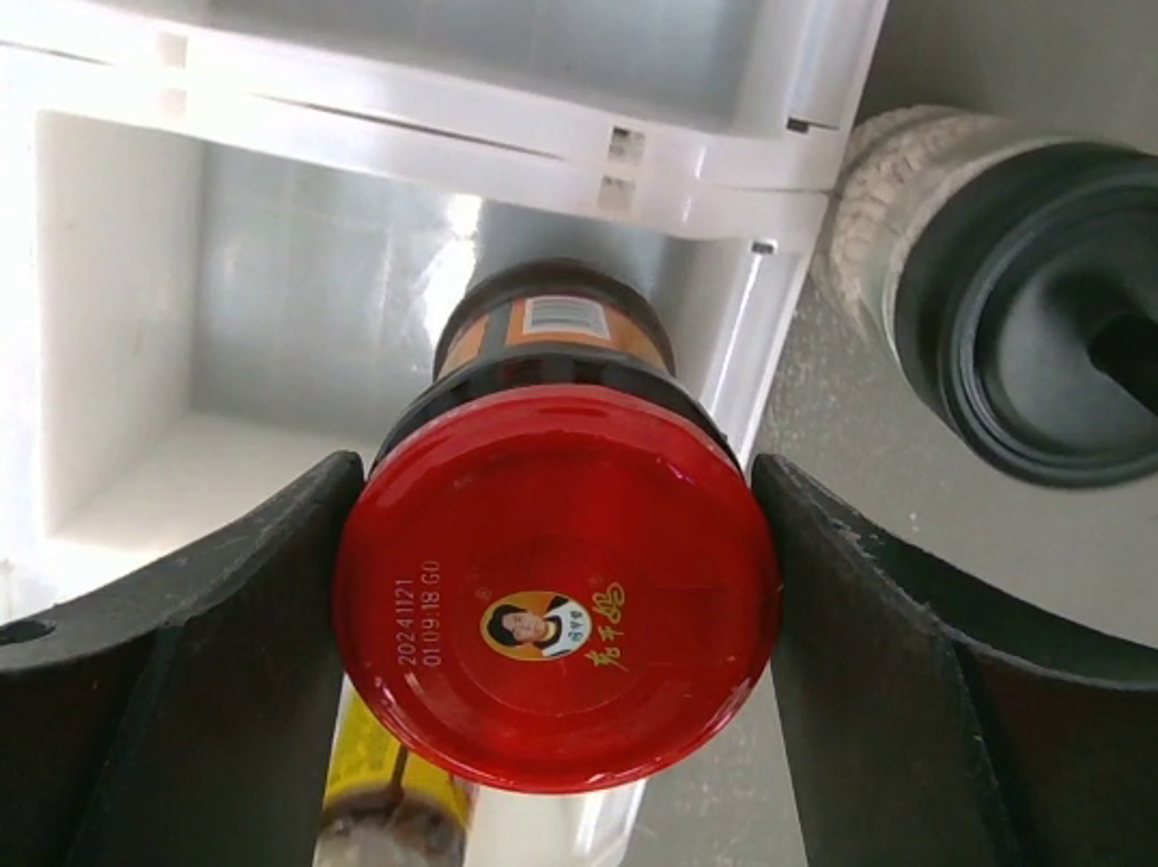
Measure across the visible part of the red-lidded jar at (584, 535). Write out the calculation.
Real size ≈ 6.8 cm
Opposite edges: (458, 772), (671, 374)
Size in pixels = sqrt((671 - 458)^2 + (772 - 374)^2) = 451 px
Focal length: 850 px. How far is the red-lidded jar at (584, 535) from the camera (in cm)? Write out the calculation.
Distance = focal length * real size / size in pixels = 850 * 6.8 / 451 = 12.8 cm
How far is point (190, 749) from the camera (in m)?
0.074
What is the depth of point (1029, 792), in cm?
5.9
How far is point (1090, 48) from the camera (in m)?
0.231
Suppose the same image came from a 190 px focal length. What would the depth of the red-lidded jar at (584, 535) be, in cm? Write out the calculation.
Distance = focal length * real size / size in pixels = 190 * 6.8 / 451 = 2.9 cm
